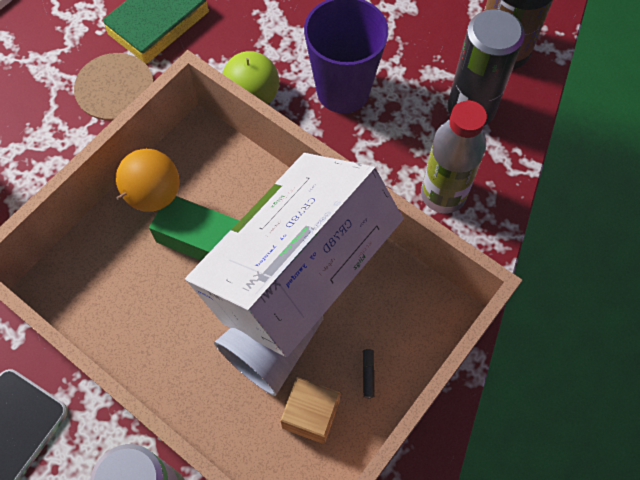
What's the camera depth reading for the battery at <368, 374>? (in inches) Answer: 28.0 inches
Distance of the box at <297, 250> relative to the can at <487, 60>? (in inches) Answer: 10.6 inches
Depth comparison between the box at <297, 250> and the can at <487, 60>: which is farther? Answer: the can
